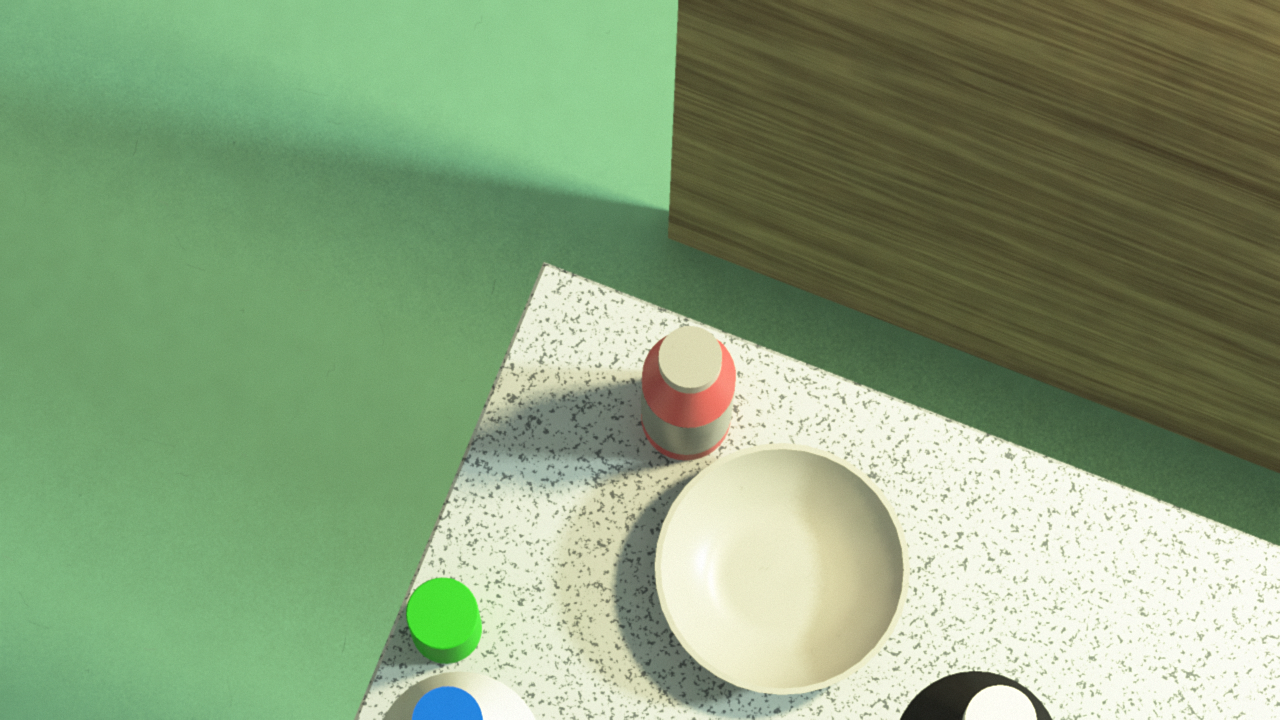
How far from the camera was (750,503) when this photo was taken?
1969 mm

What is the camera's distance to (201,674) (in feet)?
8.915

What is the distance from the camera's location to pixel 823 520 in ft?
6.459

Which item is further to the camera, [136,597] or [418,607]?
[136,597]

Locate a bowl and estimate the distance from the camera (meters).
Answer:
[782,568], 1.964 meters

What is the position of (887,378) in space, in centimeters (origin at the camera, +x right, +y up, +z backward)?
(17.4, -1.3, -276.6)

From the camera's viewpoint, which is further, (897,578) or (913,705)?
(897,578)

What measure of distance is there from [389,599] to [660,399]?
2.887ft

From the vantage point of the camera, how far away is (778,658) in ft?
6.397

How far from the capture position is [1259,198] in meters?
2.192

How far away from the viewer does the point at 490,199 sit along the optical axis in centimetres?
279.3

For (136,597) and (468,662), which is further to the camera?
(136,597)

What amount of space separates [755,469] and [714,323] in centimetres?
81.7

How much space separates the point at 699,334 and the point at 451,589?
183 mm

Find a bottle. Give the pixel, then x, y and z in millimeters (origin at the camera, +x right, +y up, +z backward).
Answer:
[687, 393], at (23, -16, -1867)

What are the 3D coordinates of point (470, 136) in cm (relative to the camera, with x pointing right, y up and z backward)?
(-12.1, 16.0, -280.4)

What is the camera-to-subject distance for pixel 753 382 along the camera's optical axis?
6.528 ft

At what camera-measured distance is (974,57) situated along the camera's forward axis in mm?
2151

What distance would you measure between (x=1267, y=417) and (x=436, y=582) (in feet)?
2.888
